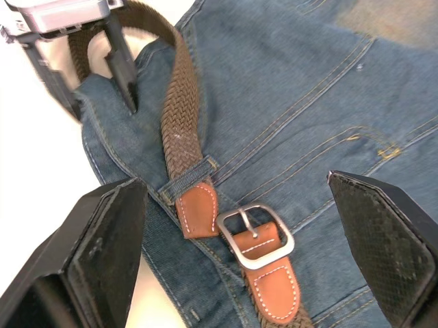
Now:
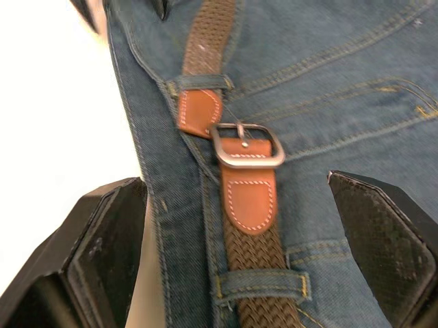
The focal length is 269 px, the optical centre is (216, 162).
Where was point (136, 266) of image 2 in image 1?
on the gripper
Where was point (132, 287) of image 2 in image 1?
on the gripper
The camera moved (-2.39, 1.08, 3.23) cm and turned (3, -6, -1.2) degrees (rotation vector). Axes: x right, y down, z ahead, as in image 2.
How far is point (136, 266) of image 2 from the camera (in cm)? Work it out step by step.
In image 1: it moves with the camera, so can't triangulate
Depth by eye ≈ 8.7 cm
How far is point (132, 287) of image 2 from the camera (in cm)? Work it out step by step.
In image 1: it moves with the camera, so can't triangulate
Depth by eye ≈ 8.2 cm
